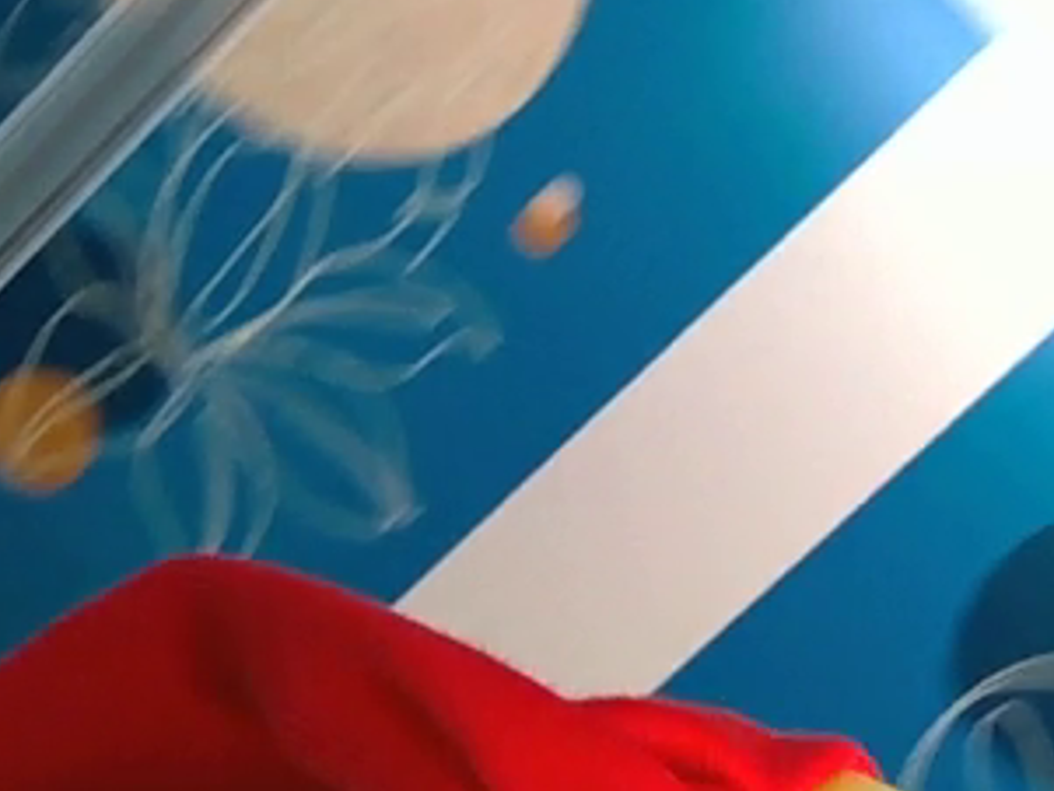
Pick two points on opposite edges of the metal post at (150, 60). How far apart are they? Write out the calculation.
Real size ~ 5.2 cm
Edge pixels: (102, 15), (184, 92)
Size in the image = sqrt((184 - 102)**2 + (92 - 15)**2) = 112 px
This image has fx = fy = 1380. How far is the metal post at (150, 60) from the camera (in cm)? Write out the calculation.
Distance from the camera = focal length * real size / size in the image = 1380 * 5.2 / 112 = 64.1 cm
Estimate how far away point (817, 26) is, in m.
0.652
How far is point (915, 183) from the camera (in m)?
0.662
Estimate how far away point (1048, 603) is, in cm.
69.0
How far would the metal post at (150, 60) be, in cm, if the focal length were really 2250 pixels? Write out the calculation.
Distance from the camera = focal length * real size / size in the image = 2250 * 5.2 / 112 = 104.5 cm
